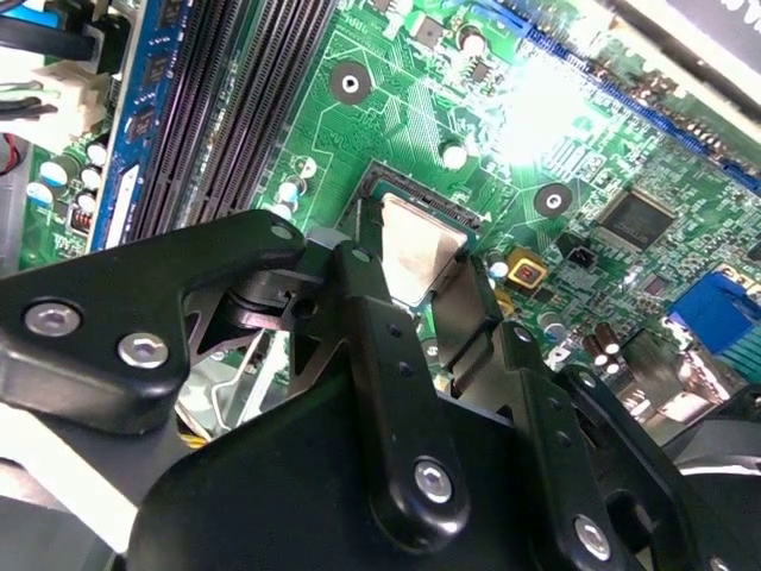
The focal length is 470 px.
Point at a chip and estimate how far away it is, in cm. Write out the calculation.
Location: (635, 220)
Opposite edges: (618, 244), (651, 198)
Apparent span = sqrt((651 - 618)^2 + (244 - 198)^2) = 57 px
Real span: about 1.8 cm
Depth = focal length * real span / apparent span = 470 * 1.8 / 57 = 14.8 cm
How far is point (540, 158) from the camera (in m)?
0.148
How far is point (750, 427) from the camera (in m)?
0.126
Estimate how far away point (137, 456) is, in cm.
6.2
